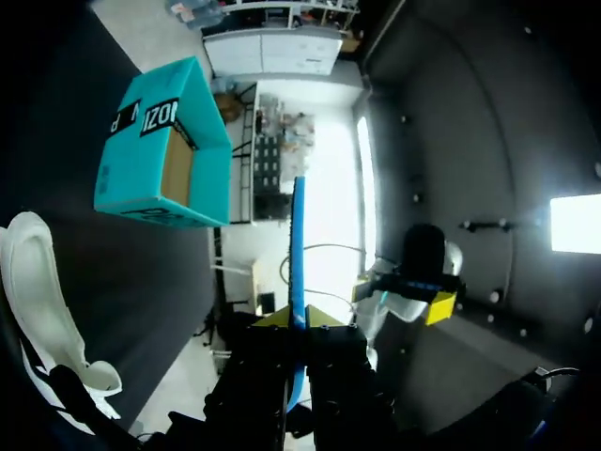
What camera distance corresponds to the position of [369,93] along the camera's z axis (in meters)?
2.720

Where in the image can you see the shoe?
(38, 291)

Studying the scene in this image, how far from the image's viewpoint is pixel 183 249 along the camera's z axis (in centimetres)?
55.2

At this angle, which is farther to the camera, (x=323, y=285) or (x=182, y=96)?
(x=323, y=285)

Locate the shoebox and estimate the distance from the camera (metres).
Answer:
(161, 151), 0.199 metres

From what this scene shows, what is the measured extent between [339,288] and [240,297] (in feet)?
5.401

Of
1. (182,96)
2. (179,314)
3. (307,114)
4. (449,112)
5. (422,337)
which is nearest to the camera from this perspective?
(182,96)

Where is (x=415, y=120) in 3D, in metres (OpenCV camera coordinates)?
(1.900, -1.852, 2.554)

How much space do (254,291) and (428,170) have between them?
10.088 ft

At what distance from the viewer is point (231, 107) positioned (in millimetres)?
2539

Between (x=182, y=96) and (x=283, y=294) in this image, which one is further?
(x=283, y=294)

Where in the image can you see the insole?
(297, 235)

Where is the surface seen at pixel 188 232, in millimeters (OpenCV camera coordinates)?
(-385, 5, 594)

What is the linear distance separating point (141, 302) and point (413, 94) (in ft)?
12.942

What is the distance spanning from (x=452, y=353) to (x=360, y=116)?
424.8cm

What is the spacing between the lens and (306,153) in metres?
3.124

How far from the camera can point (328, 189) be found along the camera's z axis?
10.473ft

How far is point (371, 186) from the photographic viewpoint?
113.74 inches

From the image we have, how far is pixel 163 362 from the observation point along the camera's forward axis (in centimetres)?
32.5

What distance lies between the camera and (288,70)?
2353 mm
